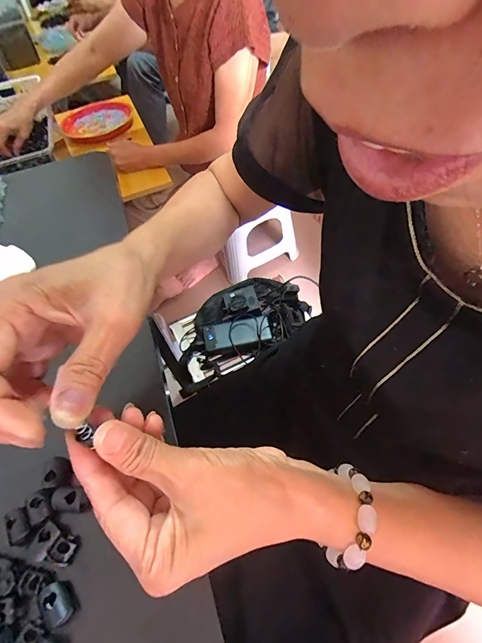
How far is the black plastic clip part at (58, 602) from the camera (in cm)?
19.5
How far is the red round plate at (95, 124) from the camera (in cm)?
106.1
